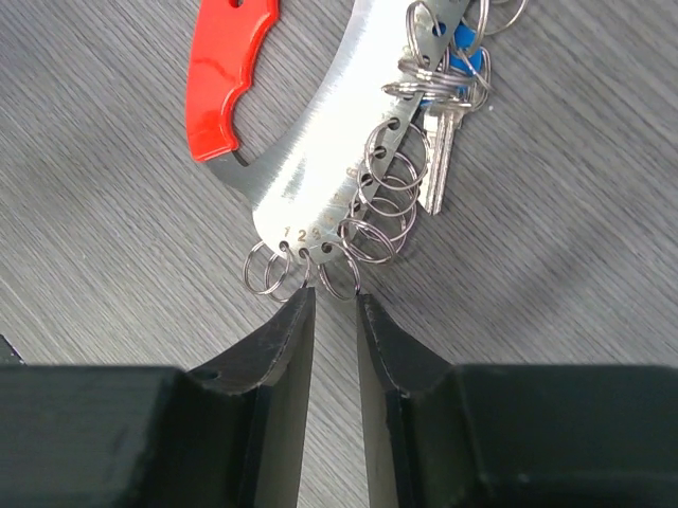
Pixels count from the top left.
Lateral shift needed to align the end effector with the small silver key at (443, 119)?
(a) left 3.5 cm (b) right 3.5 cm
b
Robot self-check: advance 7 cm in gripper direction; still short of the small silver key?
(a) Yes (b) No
b
